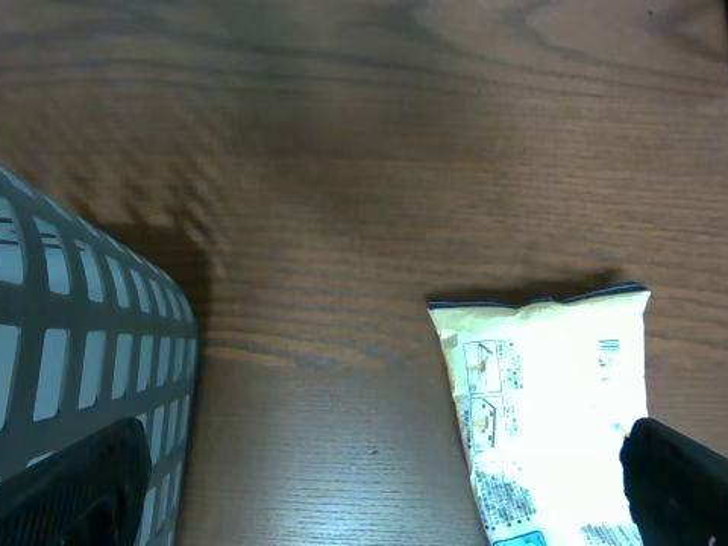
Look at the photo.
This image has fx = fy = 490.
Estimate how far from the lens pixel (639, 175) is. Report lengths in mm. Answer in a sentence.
Looking through the camera, pixel (639, 175) is about 338mm away.

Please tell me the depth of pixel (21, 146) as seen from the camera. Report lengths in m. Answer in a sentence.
From the lens, pixel (21, 146) is about 0.357m away.

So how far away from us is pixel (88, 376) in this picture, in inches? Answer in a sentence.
From where the picture was taken, pixel (88, 376) is about 6.9in away.

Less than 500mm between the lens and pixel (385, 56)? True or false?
True.

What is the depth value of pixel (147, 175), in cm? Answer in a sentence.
From the viewpoint of this photo, pixel (147, 175) is 35.0cm away.

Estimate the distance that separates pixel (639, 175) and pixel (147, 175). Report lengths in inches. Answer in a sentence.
The direct distance between pixel (639, 175) and pixel (147, 175) works out to 13.6in.

